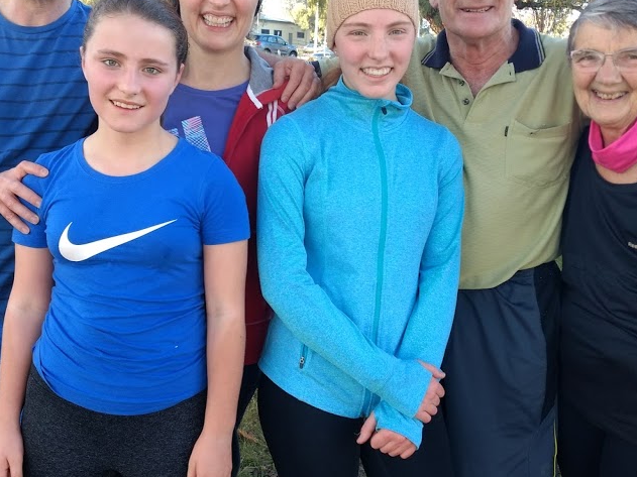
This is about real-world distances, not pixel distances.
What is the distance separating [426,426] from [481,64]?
125 centimetres

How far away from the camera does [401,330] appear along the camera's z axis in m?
2.13

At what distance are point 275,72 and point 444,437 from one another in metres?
1.37

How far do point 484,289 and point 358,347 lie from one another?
0.61m

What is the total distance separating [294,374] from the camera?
84.0 inches

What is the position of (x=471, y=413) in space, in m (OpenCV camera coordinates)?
(0.51, 0.58, 2.42)

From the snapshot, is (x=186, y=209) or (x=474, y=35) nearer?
(x=186, y=209)

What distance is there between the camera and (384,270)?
209 cm

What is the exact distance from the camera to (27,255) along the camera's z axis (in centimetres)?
197

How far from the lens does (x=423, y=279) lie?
2.19 m

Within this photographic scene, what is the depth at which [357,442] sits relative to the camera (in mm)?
2149

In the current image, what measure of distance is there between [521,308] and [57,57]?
177cm

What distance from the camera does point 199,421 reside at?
198 cm

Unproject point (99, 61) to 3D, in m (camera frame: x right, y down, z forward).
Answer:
(-0.59, -0.48, 1.88)

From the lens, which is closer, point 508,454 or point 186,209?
point 186,209

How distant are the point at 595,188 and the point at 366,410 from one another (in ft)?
3.26

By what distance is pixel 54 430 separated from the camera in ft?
6.31

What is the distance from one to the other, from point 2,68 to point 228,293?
3.77 feet

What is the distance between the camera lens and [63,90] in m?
2.36

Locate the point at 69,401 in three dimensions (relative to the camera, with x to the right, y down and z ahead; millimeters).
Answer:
(-670, 438, 1919)
